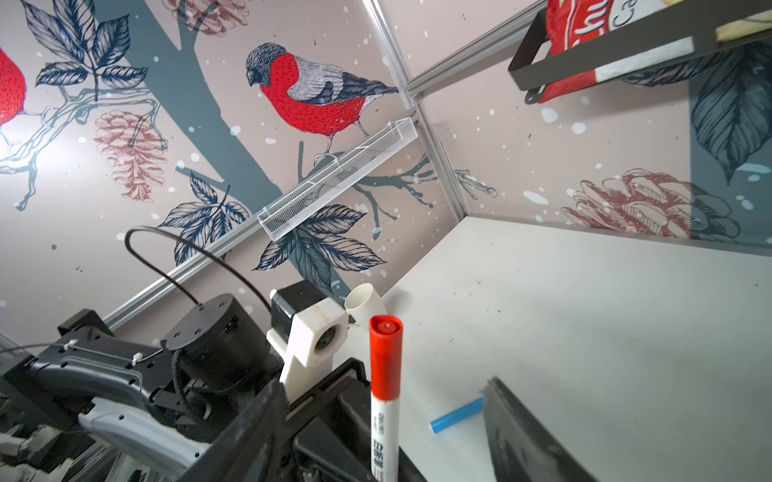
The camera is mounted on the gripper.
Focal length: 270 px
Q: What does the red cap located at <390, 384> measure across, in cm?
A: 1.3
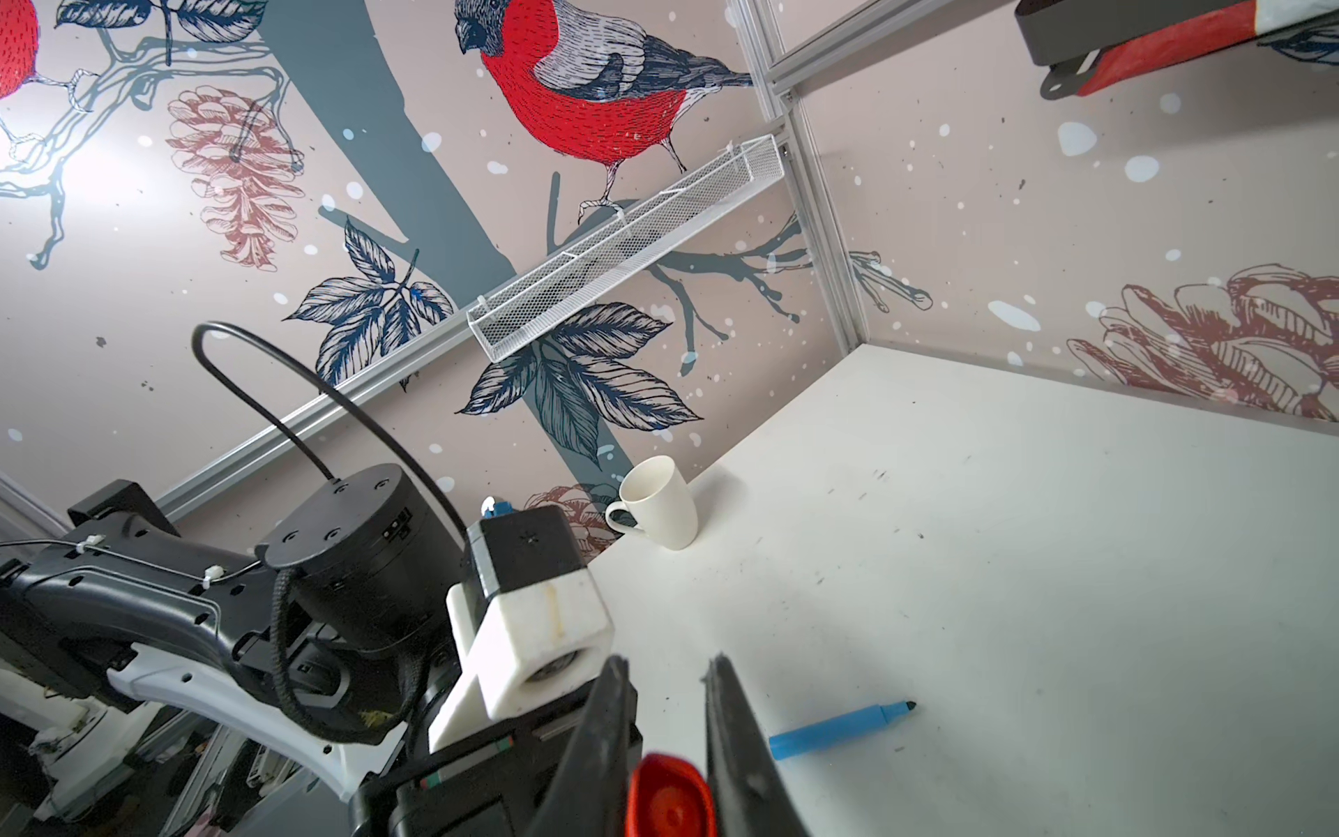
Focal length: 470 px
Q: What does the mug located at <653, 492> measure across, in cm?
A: 10.6
